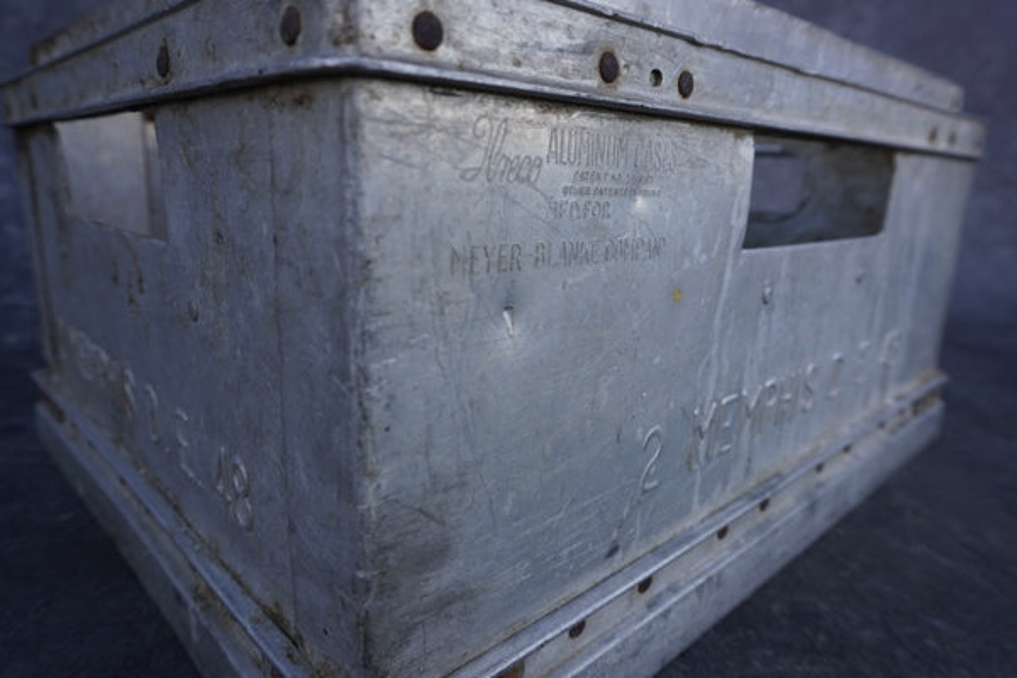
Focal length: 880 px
(1) how far away is the handle cutout at column 816, row 192 from the camera in this shot
[A] 495mm [B] 1866mm [C] 961mm [D] 3620mm
Solution: A
